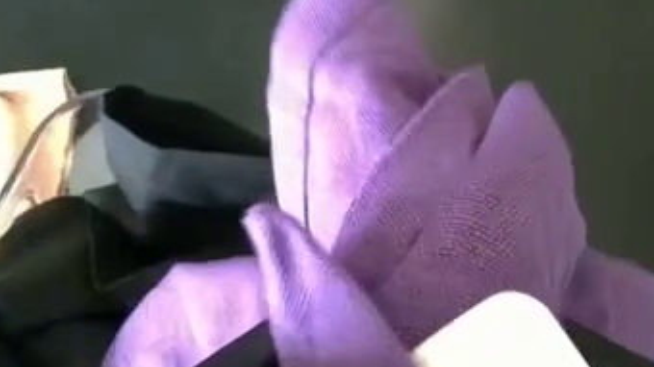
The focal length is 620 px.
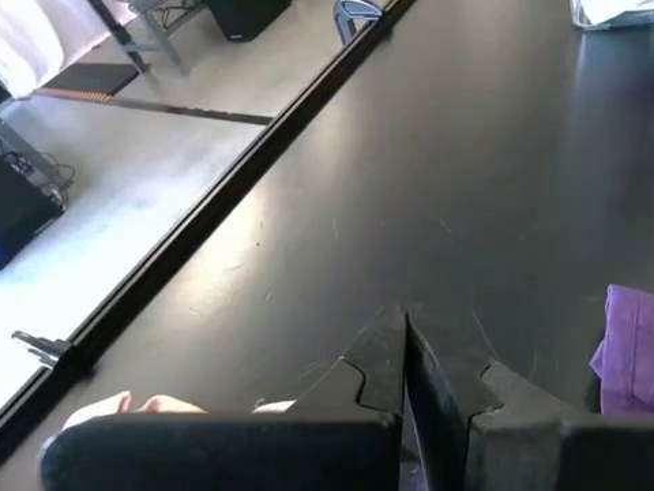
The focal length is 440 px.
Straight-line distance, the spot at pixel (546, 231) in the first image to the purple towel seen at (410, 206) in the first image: 1.0 inches.
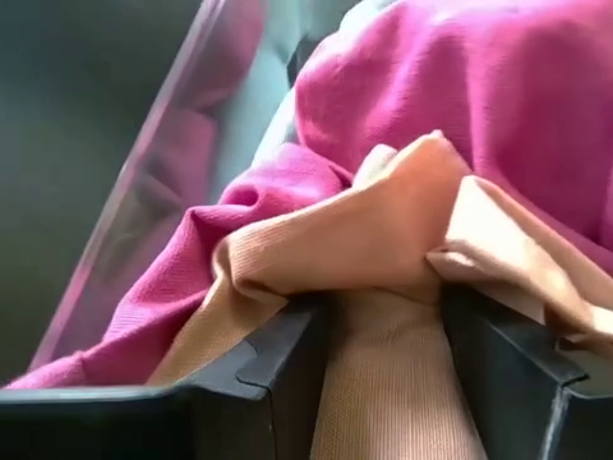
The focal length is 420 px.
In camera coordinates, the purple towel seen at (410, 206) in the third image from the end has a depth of 4.1 inches.
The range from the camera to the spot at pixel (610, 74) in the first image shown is 13.8 inches.
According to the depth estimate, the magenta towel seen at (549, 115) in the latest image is 3.8 inches from the camera.
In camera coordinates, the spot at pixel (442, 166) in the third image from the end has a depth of 4.2 inches.
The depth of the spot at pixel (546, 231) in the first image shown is 4.1 inches.
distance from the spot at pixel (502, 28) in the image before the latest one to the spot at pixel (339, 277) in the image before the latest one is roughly 15.9 inches
